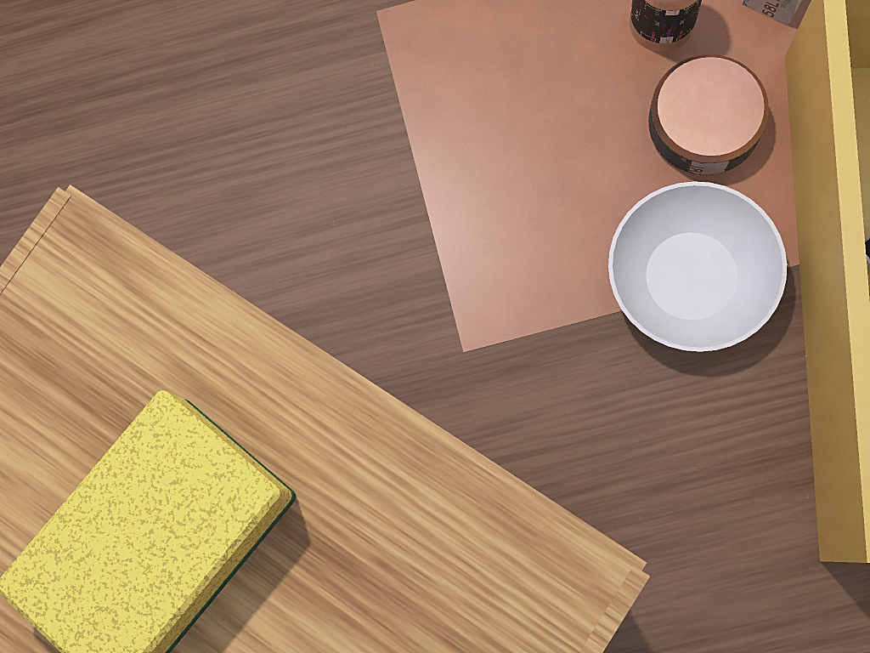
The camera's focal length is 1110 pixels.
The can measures 8.4 cm across.
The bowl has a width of 12.5 cm.
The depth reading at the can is 81.6 cm.
